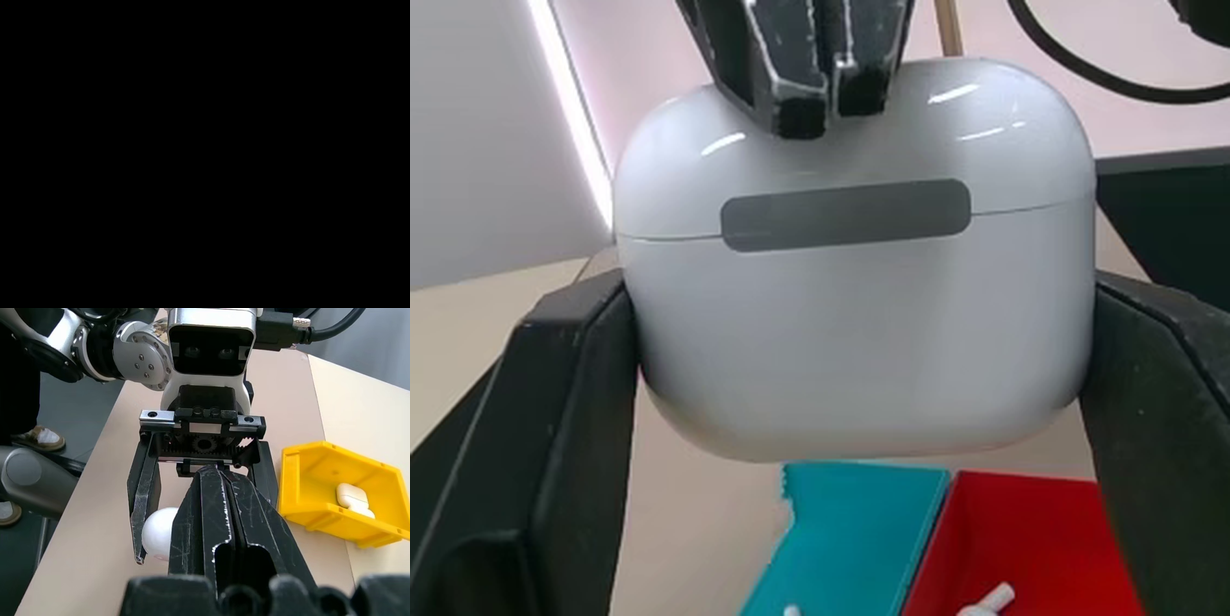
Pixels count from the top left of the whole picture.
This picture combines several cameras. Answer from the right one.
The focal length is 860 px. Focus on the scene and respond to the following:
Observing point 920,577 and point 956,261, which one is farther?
point 920,577

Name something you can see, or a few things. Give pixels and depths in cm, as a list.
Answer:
- white case [854, 260]: 8.7 cm

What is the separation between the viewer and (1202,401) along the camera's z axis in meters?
0.072

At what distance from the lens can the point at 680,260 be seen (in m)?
0.087

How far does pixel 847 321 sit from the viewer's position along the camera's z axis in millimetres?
89

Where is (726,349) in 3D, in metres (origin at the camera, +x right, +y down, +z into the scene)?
(-0.010, 0.004, 0.090)

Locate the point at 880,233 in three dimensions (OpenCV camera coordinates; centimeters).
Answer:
(0.6, -0.7, 8.6)

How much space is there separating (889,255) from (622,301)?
0.029 m

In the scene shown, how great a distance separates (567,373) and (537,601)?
0.76 inches

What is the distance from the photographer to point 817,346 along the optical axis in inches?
3.53

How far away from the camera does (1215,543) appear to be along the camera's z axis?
70mm

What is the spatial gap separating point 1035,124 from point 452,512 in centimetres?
6.3

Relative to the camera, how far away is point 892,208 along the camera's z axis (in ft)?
0.280

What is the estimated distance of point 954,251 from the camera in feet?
0.285

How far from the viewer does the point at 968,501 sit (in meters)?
0.319

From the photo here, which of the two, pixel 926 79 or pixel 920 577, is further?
pixel 920 577

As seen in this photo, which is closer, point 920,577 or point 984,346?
point 984,346

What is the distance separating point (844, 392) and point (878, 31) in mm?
39
